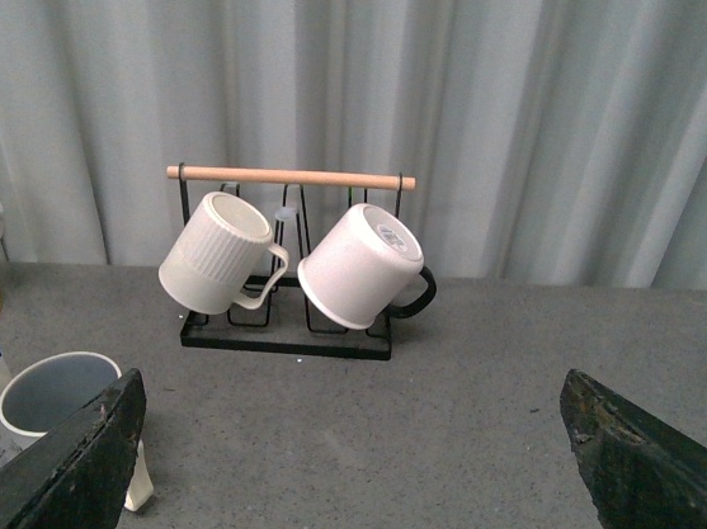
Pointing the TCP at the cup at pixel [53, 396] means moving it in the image down.
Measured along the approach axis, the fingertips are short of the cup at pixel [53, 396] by 20.8 cm.
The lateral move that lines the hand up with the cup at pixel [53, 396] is 19.9 cm to the left.
